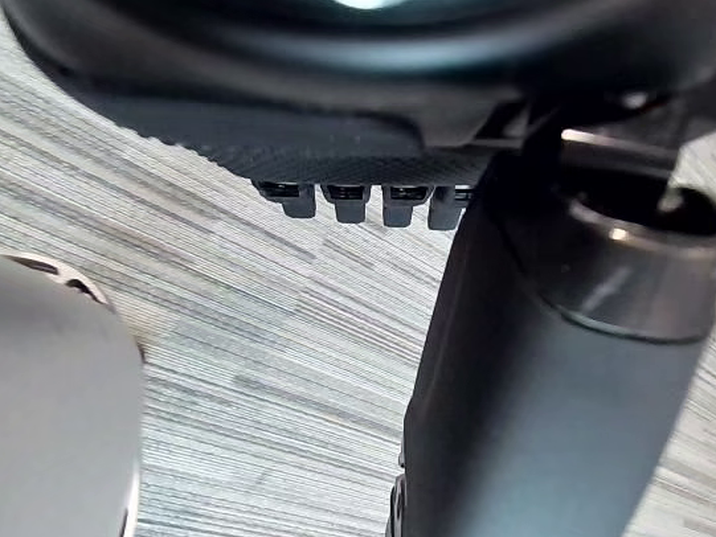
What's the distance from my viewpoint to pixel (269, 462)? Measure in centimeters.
57
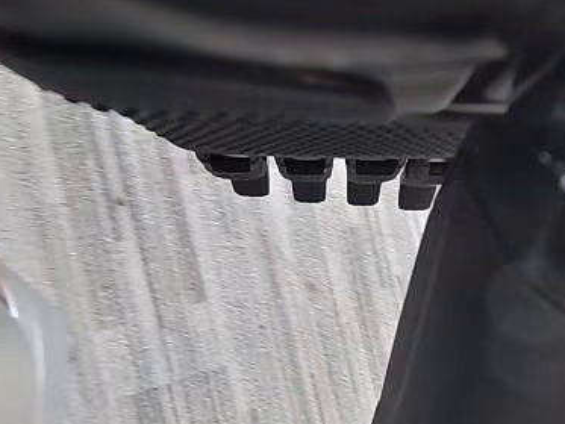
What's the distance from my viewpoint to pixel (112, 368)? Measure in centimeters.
57
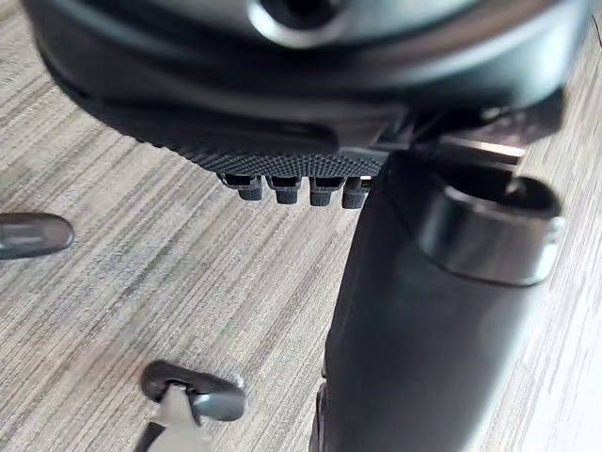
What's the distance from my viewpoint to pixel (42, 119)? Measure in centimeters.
47
